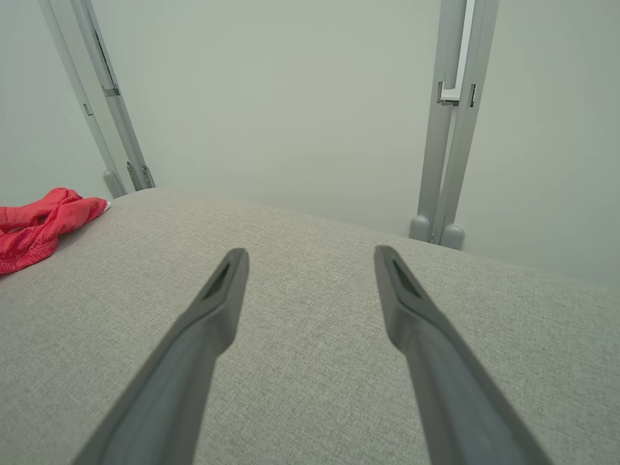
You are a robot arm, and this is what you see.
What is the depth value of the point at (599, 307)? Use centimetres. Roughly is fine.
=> 29 centimetres
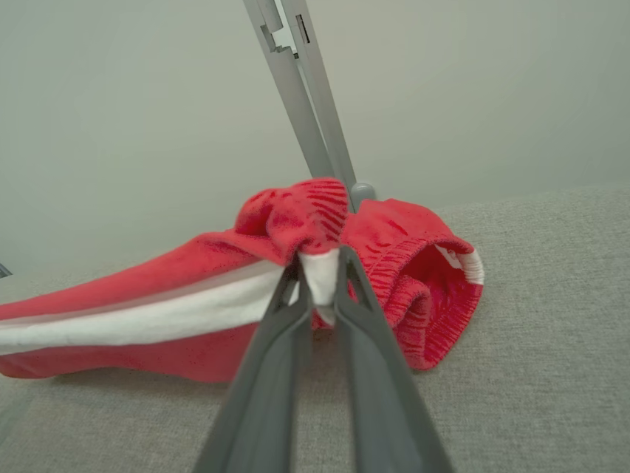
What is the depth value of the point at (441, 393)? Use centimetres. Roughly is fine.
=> 18 centimetres
